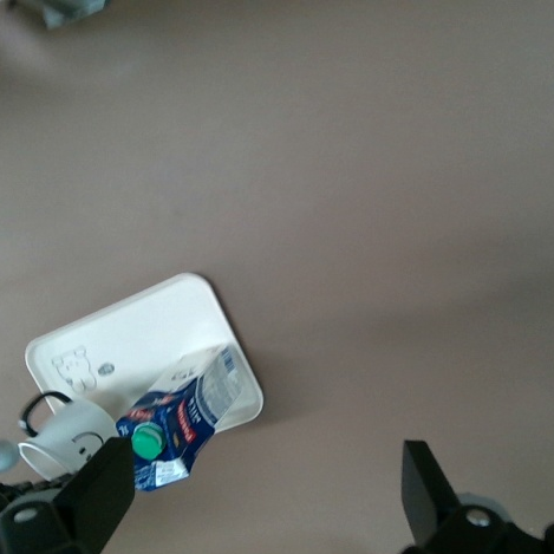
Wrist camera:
* **lens-to-carton distance:** 0.45m
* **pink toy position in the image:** not visible
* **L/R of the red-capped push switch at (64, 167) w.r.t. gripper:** not in view
